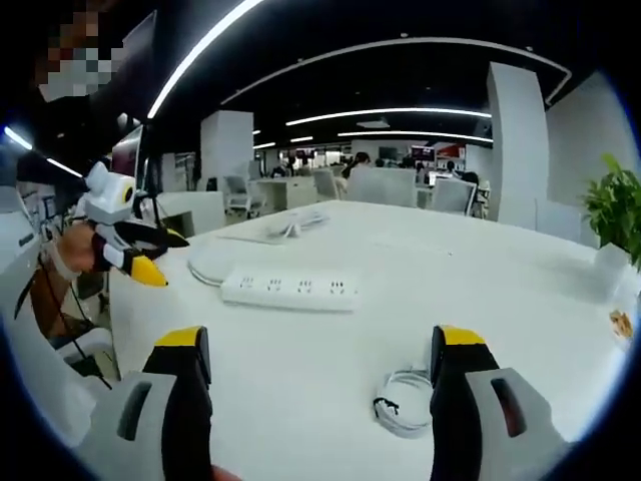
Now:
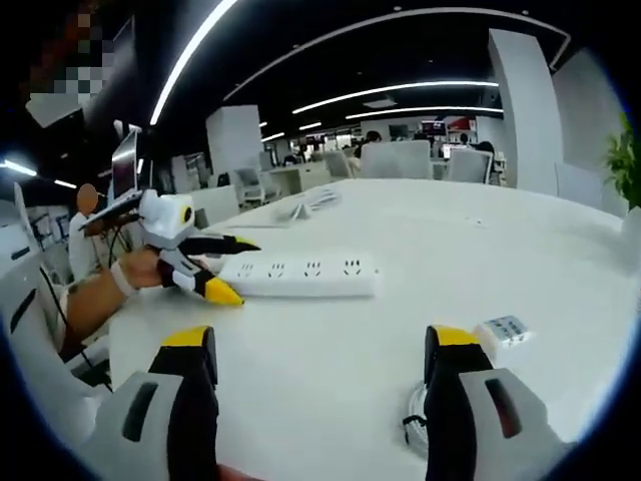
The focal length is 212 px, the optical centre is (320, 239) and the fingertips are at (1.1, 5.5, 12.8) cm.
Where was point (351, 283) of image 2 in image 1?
[334, 301]
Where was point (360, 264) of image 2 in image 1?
[343, 285]
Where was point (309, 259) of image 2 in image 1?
[302, 277]
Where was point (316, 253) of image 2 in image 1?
[306, 271]
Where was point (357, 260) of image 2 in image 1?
[341, 281]
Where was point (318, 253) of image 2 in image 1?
[308, 272]
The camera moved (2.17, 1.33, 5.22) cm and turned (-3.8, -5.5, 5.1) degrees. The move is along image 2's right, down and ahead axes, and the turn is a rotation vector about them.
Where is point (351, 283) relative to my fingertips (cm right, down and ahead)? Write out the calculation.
In image 1: (334, 301)
Lens distortion: small
Corrected for the turn = (334, 301) rotated by (3.8, 5.5, -5.1) degrees = (359, 284)
Parallax in x = 359 − 351 = 8 px, too small to triangulate
Depth by eye ≈ 23.1 cm
Right of the camera ≈ 3.5 cm
Down from the camera ≈ 5.0 cm
Offset = (right, down, depth) − fingertips = (3.5, 5.0, 23.1) − (1.1, 5.5, 12.8) = (2.4, -0.5, 10.3) cm
Would closing now pinch that exact spot? no
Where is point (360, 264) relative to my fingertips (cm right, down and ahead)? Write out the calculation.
In image 1: (343, 285)
Lens distortion: small
Corrected for the turn = (343, 285) rotated by (3.8, 5.5, -5.1) degrees = (367, 268)
Parallax in x = 367 − 360 = 7 px, too small to triangulate
Depth by eye ≈ 24.8 cm
Right of the camera = (x − centre x) × depth ÷ focal length = (360 − 320) × 24.8 ÷ 212 = 4.7 cm
Down from the camera = (y − centre y) × depth ÷ focal length = (264 − 239) × 24.8 ÷ 212 = 2.9 cm
Offset = (right, down, depth) − fingertips = (4.7, 2.9, 24.8) − (1.1, 5.5, 12.8) = (3.6, -2.6, 12.0) cm
Would closing now pinch that exact spot? no
